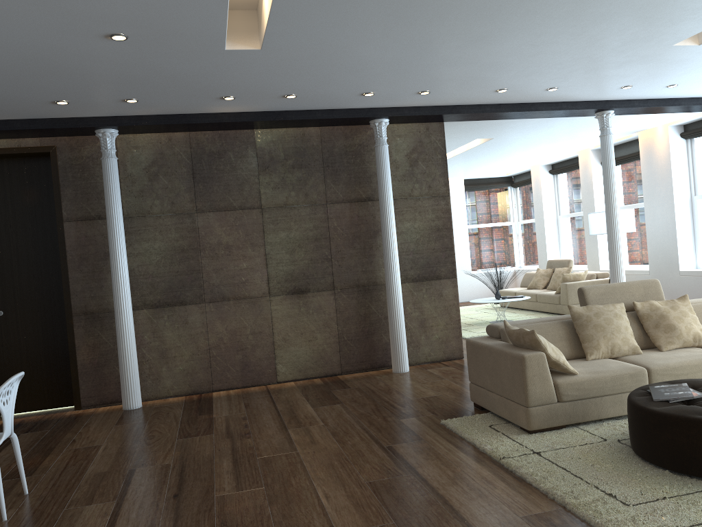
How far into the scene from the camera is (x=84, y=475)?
169 inches

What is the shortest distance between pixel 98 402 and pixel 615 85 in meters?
6.59

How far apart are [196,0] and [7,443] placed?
417 centimetres

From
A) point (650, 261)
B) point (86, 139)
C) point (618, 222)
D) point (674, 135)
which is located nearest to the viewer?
point (86, 139)

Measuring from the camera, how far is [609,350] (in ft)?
15.9

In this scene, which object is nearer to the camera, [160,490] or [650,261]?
[160,490]

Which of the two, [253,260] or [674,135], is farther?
[674,135]

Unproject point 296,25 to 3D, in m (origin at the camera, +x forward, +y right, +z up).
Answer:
(4.18, -0.37, 1.64)

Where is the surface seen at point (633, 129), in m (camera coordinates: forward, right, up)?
(9.75, 4.54, 2.15)

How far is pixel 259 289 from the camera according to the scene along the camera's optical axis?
6889 millimetres

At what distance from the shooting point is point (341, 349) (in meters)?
7.10

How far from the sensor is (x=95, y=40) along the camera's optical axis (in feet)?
13.6

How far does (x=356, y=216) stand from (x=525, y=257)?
29.8 ft

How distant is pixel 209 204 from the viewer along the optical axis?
6.77 m

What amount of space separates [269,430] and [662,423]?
2967 mm

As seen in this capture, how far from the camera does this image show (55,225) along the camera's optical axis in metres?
6.63

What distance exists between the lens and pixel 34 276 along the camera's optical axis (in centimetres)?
658

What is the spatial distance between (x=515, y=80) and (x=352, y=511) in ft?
15.0

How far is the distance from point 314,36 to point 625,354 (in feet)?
11.3

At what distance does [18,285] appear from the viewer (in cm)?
654

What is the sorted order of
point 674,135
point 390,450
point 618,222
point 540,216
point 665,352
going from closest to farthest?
1. point 390,450
2. point 665,352
3. point 618,222
4. point 674,135
5. point 540,216

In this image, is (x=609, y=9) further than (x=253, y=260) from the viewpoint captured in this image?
No

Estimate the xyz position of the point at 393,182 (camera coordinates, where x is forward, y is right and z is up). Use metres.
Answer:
(7.25, 0.51, 0.97)
